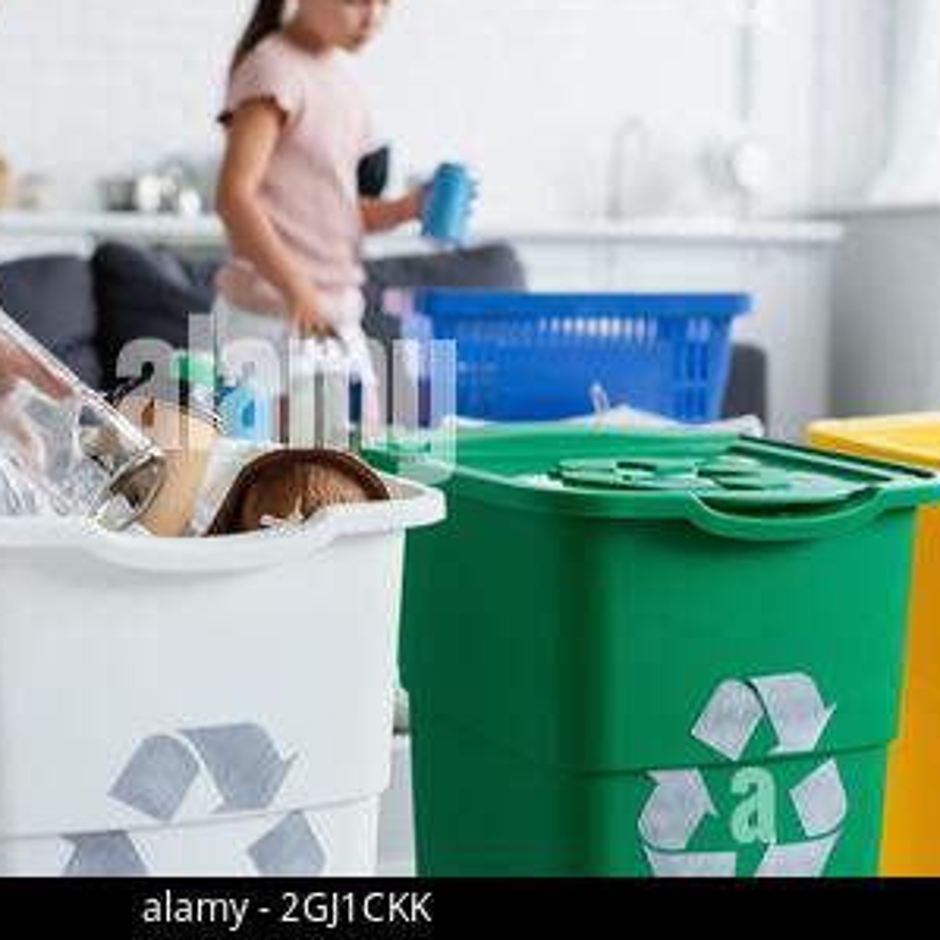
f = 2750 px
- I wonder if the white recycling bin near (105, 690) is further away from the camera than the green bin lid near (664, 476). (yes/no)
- No
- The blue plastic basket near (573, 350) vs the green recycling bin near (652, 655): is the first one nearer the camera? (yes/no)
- No
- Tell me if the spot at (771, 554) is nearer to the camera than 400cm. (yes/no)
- Yes
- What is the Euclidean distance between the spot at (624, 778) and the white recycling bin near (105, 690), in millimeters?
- Around 423mm
